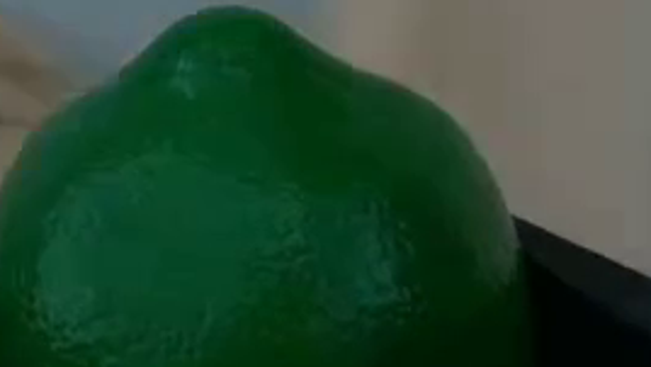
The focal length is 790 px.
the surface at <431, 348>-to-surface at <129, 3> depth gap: 12 cm
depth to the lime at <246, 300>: 7 cm
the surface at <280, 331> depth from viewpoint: 7 cm
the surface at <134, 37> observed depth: 20 cm
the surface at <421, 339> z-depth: 7 cm
